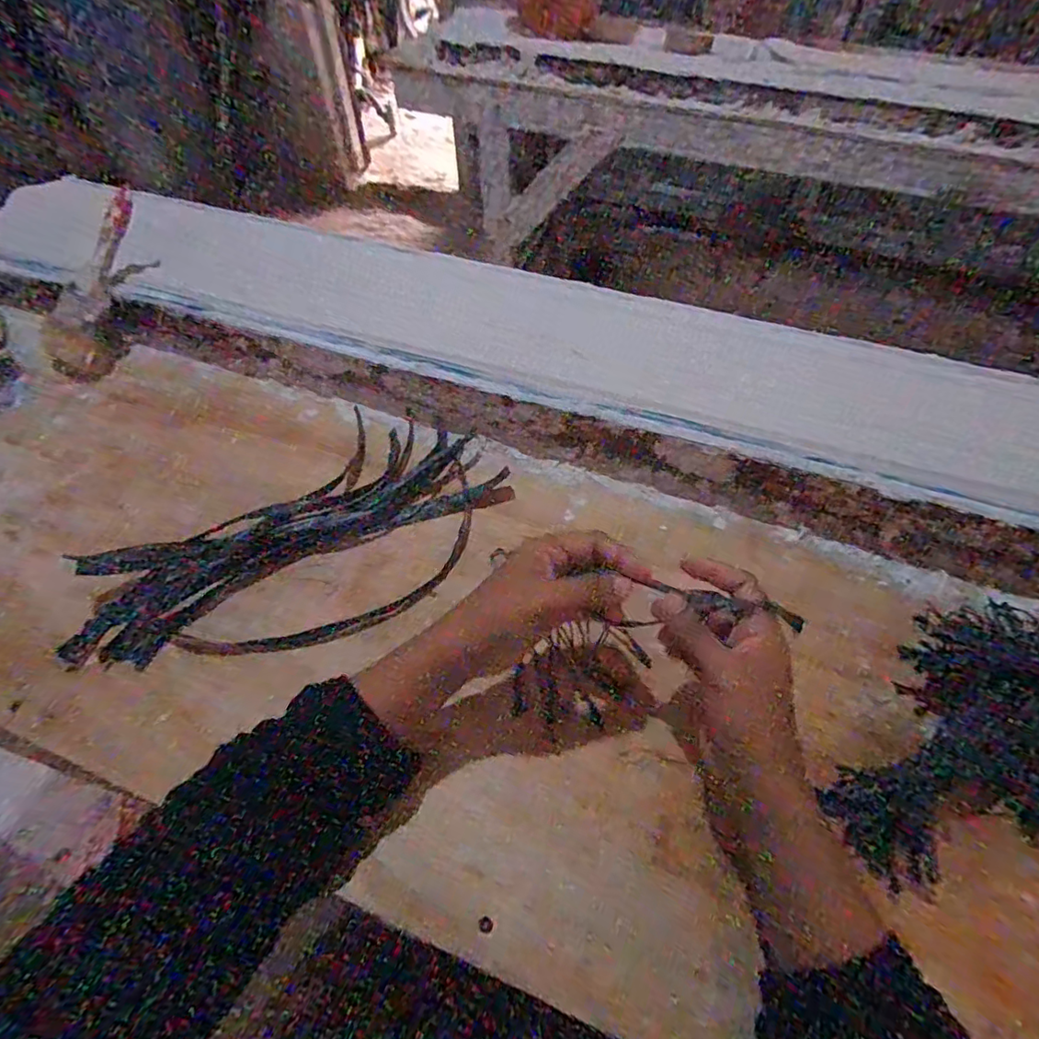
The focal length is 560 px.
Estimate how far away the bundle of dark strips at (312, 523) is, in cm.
45.6
